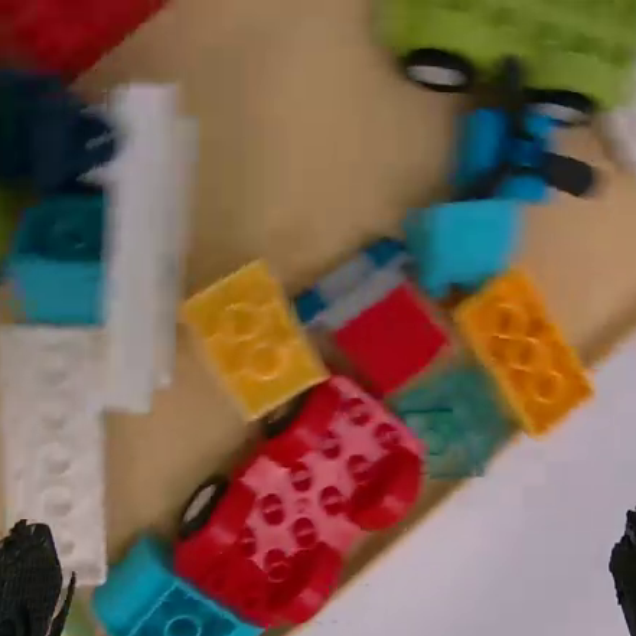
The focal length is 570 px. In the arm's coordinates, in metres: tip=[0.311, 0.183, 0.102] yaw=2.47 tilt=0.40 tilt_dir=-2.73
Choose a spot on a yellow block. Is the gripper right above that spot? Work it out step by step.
Yellow block: at (254, 338)
Where the gripper would land: (269, 416)
Error right in the picture: about -0.005 m
Error up in the picture: about 0.028 m
Picture right, in the arm's axes = (cos(yaw), sin(yaw)) = (cos(2.47), sin(2.47)) = (-0.783, 0.622)
Picture up, in the arm's axes = (-sin(yaw), cos(yaw)) = (-0.622, -0.783)
Move = error right * picture right + error up * picture up = -0.005 * (-0.783, 0.622) + 0.028 * (-0.622, -0.783) = (-0.014, -0.025) m
Goal = tip + move = (0.311, 0.183) + (-0.014, -0.025) = (0.297, 0.158) m
Length of the move = sqrt((-0.014)^2 + (-0.025)^2) = 0.029 m
Lined up (within 0.02 m)? 0.029 >= 0.02, so no
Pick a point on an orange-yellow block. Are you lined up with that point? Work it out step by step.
Orange-yellow block: at (525, 351)
Where the gripper would land: (269, 416)
Error right in the picture: about 0.101 m
Error up in the picture: about 0.021 m
Picture right, in the arm's axes = (cos(yaw), sin(yaw)) = (cos(2.47), sin(2.47)) = (-0.783, 0.622)
Picture up, in the arm's axes = (-sin(yaw), cos(yaw)) = (-0.622, -0.783)
Move = error right * picture right + error up * picture up = 0.101 * (-0.783, 0.622) + 0.021 * (-0.622, -0.783) = (-0.092, 0.046) m
Goal = tip + move = (0.311, 0.183) + (-0.092, 0.046) = (0.219, 0.229) m
Length of the move = sqrt((-0.092)^2 + 0.046^2) = 0.103 m
Lined up (within 0.02 m)? 0.103 >= 0.02, so no
